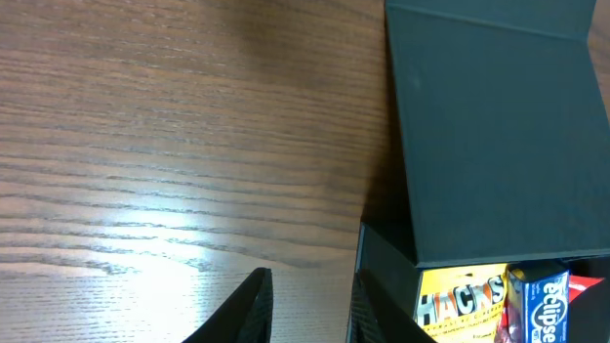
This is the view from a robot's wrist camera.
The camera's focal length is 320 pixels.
How far from the camera would you say the surface at [419, 309] is? -> 8.6 inches
What's the distance from my viewpoint to the surface at [117, 61]? -> 7.7 inches
Next, the distance between the surface at [0, 245] and the surface at [239, 272]. -> 6.0 inches
How far back from the lens is the surface at [239, 272]? -> 9.7 inches
Give the depth of the surface at [171, 288] relative to the camera. -> 9.3 inches
What's the distance to the surface at [286, 220] from the camera position? -> 9.7 inches
